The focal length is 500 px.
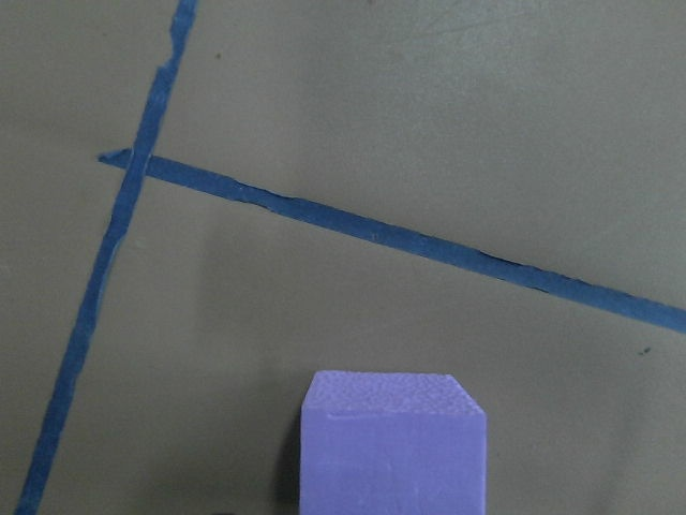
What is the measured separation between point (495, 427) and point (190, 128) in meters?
0.179

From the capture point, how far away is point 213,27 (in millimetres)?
210

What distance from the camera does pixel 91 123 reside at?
211 mm

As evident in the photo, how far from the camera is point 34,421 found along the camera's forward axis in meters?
0.208

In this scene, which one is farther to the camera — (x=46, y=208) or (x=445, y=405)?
(x=46, y=208)

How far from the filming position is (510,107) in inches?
8.18

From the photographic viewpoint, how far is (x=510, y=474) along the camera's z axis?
0.204m

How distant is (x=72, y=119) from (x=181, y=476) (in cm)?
15.8

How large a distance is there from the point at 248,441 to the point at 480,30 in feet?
0.648

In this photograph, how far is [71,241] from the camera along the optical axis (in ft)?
0.688

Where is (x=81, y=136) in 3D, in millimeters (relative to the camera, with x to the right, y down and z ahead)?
(-112, -51, 211)

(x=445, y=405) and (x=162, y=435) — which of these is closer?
(x=445, y=405)

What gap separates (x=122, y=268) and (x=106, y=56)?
9.1 cm

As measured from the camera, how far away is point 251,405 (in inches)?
8.13

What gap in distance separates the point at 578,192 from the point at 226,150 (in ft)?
0.487

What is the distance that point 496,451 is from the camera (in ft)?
0.671

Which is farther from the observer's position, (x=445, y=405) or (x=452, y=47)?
(x=452, y=47)

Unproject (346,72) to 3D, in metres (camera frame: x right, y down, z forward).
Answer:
(0.001, -0.077, 0.209)

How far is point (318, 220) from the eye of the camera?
0.207 metres

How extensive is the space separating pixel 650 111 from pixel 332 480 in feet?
0.631

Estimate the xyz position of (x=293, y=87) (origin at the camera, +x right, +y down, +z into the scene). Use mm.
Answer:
(-22, -71, 209)
